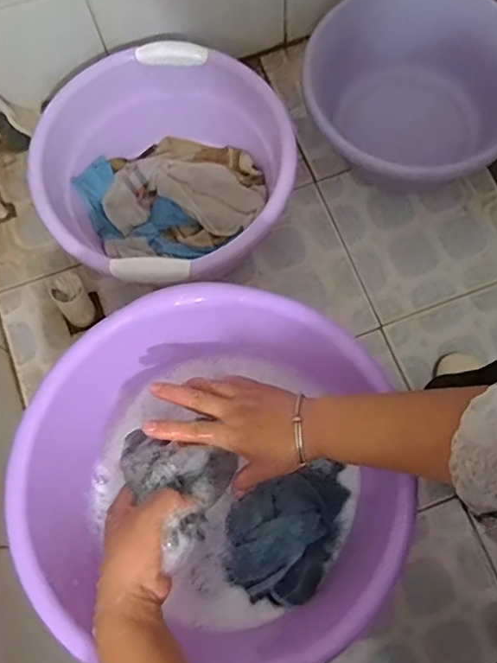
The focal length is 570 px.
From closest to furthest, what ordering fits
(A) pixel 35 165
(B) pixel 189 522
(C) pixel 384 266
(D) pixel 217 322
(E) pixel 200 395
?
(B) pixel 189 522
(E) pixel 200 395
(D) pixel 217 322
(A) pixel 35 165
(C) pixel 384 266

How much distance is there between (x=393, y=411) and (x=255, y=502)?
0.202 meters

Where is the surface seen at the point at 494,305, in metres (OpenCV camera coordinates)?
(0.408, -0.042, 0.924)

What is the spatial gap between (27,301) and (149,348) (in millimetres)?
485

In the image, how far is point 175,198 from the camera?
3.296 ft

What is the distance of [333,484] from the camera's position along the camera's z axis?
1.944 feet

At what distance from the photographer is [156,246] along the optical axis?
990mm

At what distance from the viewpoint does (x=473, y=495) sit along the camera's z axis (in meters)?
0.386

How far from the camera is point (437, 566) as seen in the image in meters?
0.820

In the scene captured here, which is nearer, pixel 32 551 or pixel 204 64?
pixel 32 551

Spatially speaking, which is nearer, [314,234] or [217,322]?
[217,322]

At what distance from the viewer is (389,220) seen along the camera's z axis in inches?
39.19

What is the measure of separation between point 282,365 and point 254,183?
0.474 meters

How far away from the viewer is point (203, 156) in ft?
3.447

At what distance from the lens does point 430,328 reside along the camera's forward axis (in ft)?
3.064

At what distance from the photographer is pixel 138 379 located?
25.38 inches

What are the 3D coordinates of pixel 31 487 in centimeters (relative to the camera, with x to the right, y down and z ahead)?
(-20.0, 14.5, 53.1)

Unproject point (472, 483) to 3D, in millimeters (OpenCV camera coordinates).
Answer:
(156, 106, 382)

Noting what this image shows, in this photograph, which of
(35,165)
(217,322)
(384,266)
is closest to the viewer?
(217,322)

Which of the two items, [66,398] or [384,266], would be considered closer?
[66,398]

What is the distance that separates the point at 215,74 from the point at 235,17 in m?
0.184

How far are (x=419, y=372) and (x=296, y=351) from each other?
38.5 cm

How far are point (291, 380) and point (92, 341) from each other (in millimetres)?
216
